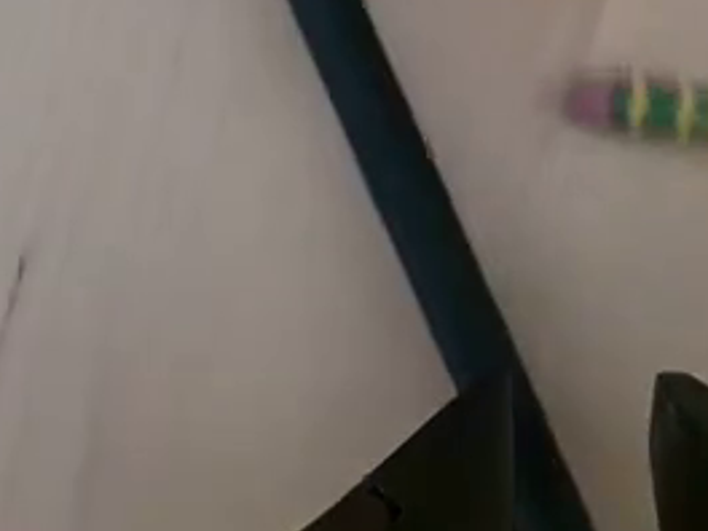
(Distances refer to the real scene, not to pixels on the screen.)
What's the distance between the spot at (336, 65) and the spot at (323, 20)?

approx. 0.7 cm

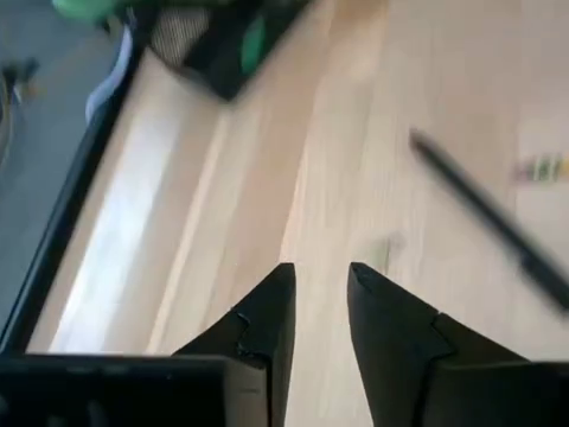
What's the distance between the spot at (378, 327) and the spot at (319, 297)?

approx. 17.6 cm

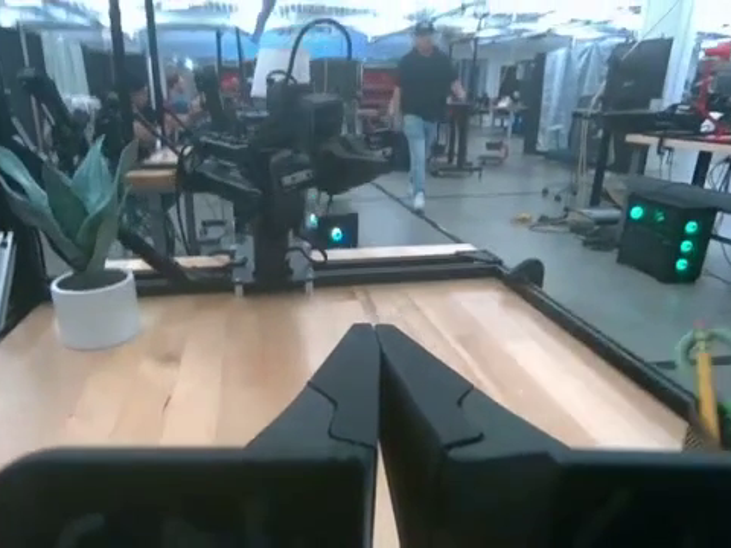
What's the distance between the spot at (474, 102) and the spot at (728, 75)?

approx. 221.7 cm

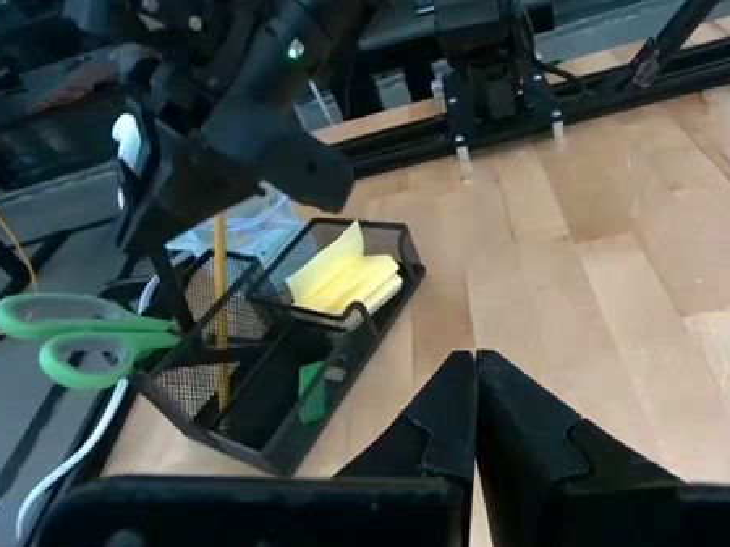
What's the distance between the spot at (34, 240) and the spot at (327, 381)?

approx. 310.0 cm

